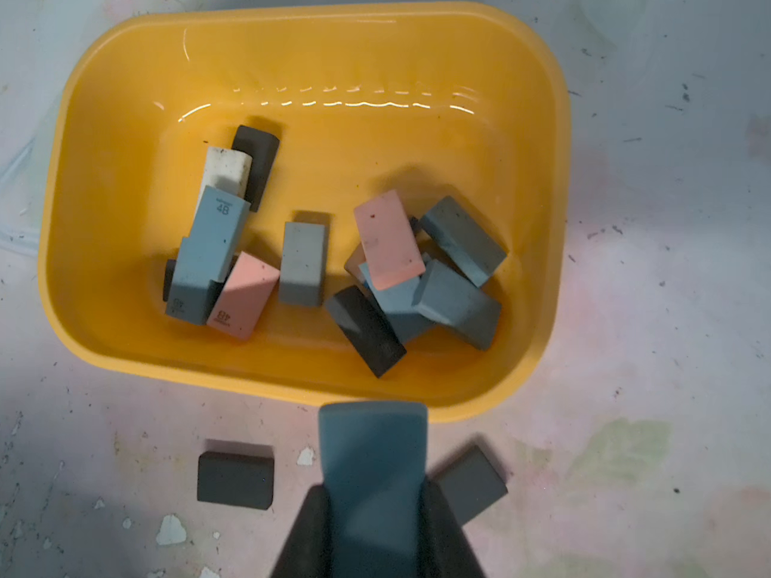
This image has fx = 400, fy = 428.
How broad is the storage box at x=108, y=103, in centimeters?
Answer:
Just about 16.5 cm.
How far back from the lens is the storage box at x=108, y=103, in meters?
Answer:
Looks like 0.223 m.
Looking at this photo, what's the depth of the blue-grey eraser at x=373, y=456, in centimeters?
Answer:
Estimated at 8.5 cm.
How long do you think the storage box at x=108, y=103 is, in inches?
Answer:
9.7 in, roughly.
